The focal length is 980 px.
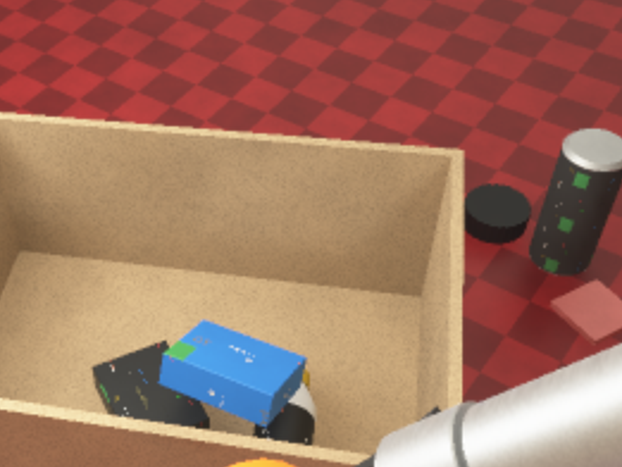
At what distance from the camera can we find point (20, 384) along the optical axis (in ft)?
2.69

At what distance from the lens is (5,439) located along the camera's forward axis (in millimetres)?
631

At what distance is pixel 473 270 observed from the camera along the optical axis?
95.4 cm

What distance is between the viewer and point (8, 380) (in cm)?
82.1

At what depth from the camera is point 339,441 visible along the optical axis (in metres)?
0.81

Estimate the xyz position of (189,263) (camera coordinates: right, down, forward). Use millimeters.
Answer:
(-117, 28, 921)

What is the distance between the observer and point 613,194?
0.89 m

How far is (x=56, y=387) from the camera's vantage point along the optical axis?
2.691 ft

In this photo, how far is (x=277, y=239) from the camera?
2.911 ft

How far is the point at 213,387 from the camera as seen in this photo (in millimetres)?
731
